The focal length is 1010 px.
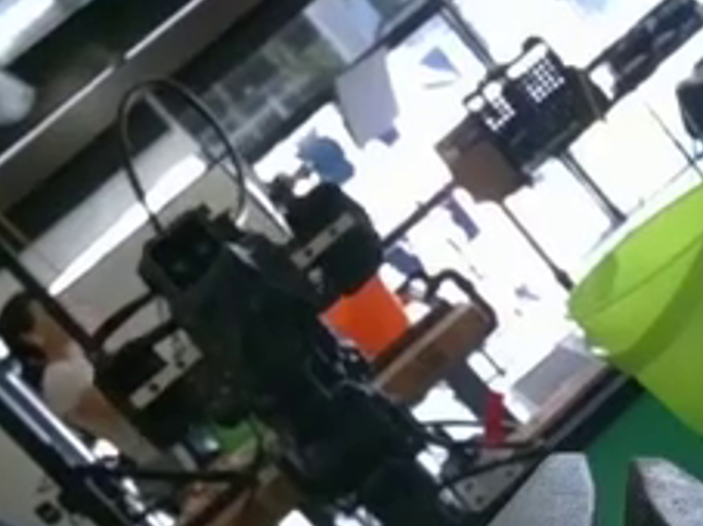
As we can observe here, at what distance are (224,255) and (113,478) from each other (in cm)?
163.7

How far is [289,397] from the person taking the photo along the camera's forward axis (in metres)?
0.709

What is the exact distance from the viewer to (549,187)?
4635 millimetres

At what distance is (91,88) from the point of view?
4.902m

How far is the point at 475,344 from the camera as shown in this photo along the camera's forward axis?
1893 millimetres

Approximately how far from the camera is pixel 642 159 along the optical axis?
15.590 feet

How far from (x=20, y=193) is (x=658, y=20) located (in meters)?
3.053

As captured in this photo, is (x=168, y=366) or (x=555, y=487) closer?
(x=555, y=487)

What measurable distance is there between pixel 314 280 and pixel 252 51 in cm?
437.2

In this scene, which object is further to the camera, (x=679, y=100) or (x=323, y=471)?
(x=679, y=100)

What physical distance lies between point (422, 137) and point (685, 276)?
4.332 meters

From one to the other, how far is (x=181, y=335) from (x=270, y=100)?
435.2 cm

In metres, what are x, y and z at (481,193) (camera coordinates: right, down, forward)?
(0.601, -0.316, 4.575)

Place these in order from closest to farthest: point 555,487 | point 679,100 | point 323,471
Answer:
point 555,487
point 323,471
point 679,100

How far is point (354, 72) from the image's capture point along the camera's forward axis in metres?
4.859

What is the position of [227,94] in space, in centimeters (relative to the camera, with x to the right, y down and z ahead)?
(-54.0, -77.1, 490.1)

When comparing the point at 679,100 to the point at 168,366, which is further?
the point at 679,100

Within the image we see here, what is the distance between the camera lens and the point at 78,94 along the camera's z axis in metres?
4.893

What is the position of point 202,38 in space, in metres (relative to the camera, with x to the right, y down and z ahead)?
(-0.645, -1.016, 4.884)

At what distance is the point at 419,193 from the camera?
189.83 inches

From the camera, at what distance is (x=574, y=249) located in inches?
182.60

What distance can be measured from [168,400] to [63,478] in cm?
171.2

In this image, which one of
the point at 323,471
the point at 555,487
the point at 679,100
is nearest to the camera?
the point at 555,487
